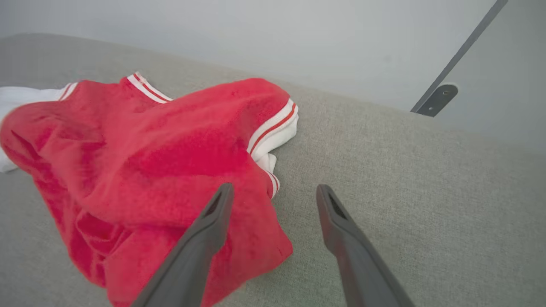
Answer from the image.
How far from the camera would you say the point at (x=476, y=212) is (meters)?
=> Roughly 0.23 meters from the viewpoint.
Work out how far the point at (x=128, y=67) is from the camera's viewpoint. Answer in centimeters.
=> Roughly 33 centimeters from the viewpoint.
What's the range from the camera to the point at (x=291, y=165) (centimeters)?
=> Roughly 24 centimeters.
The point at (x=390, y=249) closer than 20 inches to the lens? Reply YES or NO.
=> YES
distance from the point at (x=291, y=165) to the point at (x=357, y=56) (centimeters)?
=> Somewhere around 30 centimeters.
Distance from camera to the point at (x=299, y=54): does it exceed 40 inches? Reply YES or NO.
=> NO
